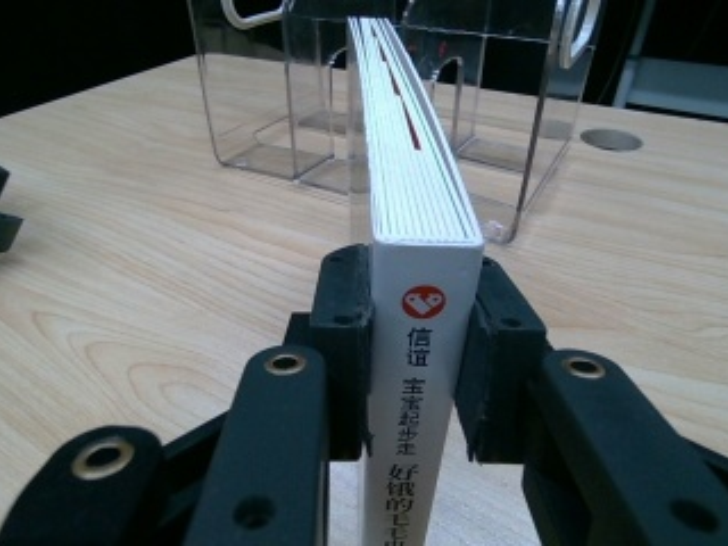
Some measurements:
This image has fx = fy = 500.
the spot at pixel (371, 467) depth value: 9.8 cm
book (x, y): (412, 171)
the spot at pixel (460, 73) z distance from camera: 36.0 cm
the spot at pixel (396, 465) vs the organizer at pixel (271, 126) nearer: The spot at pixel (396, 465)
